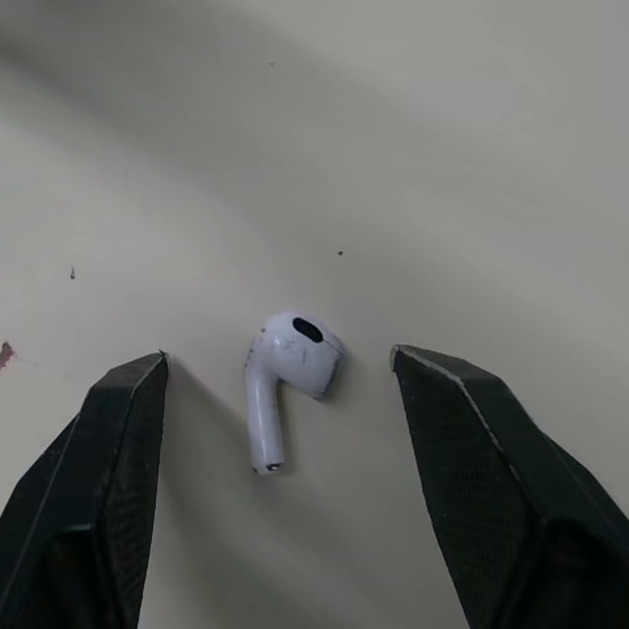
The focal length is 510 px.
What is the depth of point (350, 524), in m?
0.094
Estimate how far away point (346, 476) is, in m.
0.097
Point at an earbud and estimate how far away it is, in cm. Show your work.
Pixel: (290, 358)
Endpoints: (250, 446), (312, 322)
Size in the image = √((312 − 250)² + (446 − 322)²) = 139 px
Actual size ≈ 2.7 cm
Depth = focal length × actual size ÷ size in the image = 510 × 2.7 ÷ 139 = 9.9 cm
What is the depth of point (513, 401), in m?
0.072
